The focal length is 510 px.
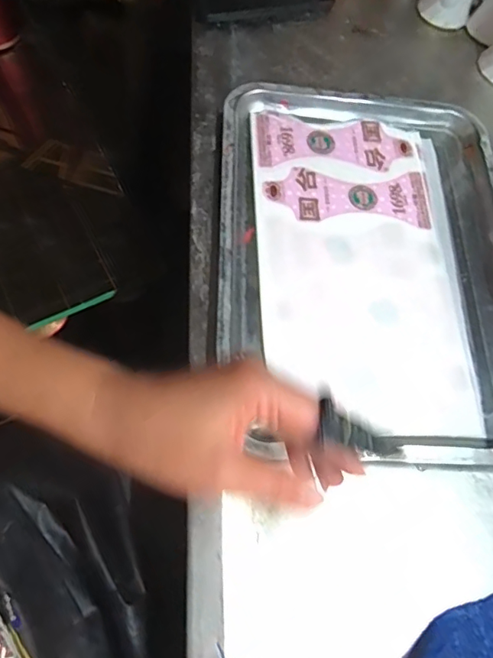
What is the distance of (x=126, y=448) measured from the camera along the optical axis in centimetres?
24.6

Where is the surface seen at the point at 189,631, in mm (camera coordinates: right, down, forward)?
(-34, 183, 320)

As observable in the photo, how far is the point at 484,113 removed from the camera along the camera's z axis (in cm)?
54.4

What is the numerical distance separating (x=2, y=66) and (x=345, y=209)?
54.1cm

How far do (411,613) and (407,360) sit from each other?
17.6cm

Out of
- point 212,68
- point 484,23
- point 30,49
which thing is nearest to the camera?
point 212,68

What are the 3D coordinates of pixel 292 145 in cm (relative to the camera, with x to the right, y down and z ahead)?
(4.3, -17.2, 47.2)

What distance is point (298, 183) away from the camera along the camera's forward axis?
45.7 centimetres

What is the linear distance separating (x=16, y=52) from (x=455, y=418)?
706 mm

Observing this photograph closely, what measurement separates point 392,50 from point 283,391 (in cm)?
49.0

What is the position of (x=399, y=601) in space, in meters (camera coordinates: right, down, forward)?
(0.103, 0.183, 0.357)

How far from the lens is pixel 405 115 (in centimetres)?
49.9

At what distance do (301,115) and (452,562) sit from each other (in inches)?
15.63

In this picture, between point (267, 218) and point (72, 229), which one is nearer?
point (267, 218)

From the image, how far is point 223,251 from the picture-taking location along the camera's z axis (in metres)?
0.401

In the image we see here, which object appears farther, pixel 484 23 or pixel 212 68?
pixel 484 23

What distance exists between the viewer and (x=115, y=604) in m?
0.355

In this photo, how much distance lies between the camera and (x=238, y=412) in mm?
248

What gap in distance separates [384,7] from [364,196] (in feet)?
0.956

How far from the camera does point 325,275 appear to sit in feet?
1.411

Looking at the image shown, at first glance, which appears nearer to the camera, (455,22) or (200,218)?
(200,218)

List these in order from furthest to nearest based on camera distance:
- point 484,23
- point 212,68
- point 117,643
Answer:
point 484,23, point 212,68, point 117,643

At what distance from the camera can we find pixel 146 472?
9.74 inches
